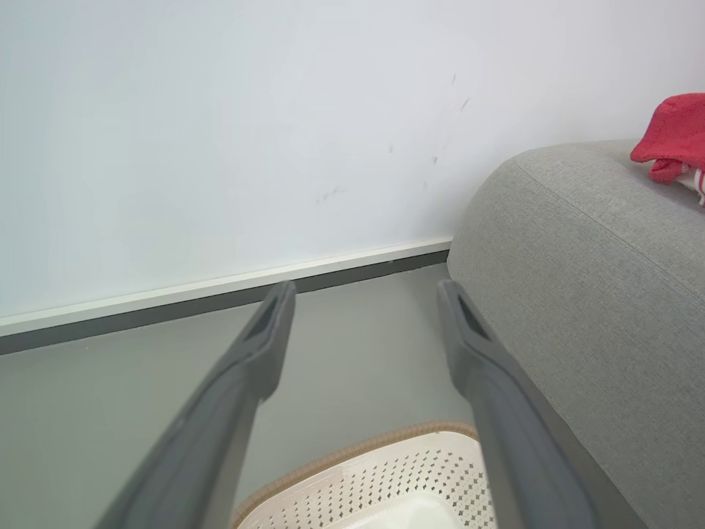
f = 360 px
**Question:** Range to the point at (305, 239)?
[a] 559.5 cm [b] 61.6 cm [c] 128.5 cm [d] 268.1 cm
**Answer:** b

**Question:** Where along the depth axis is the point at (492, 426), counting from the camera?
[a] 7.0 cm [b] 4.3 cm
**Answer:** a

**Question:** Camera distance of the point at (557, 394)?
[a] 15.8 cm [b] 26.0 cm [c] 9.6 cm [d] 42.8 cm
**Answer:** d

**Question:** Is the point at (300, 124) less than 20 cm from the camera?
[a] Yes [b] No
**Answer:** b

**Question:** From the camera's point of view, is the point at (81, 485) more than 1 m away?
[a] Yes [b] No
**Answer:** b

